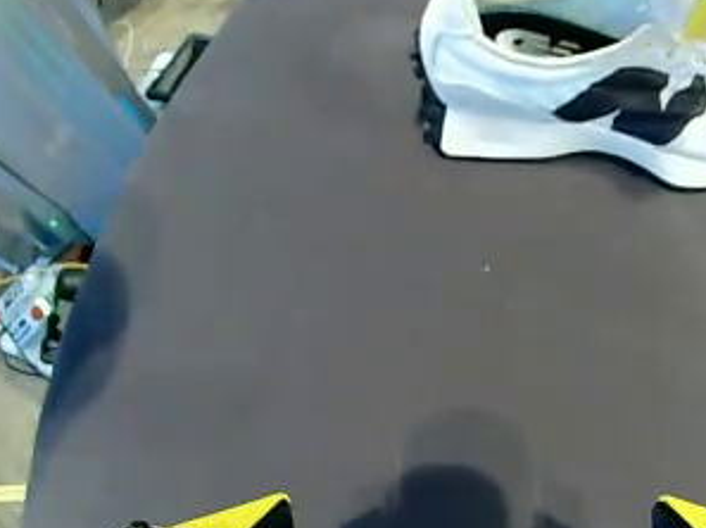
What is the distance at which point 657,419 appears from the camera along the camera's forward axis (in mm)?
234

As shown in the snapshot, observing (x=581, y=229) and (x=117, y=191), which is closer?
(x=581, y=229)

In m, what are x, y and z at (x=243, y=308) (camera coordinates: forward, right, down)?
(0.320, -0.072, 0.027)

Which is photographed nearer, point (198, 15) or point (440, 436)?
point (440, 436)

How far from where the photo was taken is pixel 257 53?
41.1 cm

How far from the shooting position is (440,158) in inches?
12.91

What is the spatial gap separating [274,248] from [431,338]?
0.121 metres

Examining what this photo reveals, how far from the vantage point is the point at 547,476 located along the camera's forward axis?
24.0 cm

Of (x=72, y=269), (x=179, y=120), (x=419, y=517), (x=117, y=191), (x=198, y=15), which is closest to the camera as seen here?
(x=419, y=517)

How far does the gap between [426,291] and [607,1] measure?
0.711 feet

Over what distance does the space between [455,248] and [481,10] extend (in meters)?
0.153

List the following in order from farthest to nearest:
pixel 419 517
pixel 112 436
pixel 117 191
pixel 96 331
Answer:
pixel 117 191 > pixel 96 331 > pixel 112 436 > pixel 419 517

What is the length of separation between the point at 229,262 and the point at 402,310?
0.125 m

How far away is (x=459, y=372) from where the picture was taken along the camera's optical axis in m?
0.273

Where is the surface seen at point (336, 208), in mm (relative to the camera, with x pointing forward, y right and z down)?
(331, -12, -37)

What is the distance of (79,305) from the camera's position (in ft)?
1.174

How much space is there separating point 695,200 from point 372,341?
23.3 centimetres

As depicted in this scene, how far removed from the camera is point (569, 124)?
11.13 inches

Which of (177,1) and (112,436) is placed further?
(177,1)

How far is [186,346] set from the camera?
1.054 ft

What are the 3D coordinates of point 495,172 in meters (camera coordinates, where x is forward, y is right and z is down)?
(0.315, 0.091, -0.061)

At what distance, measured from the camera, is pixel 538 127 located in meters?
0.292

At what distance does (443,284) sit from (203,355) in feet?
0.530
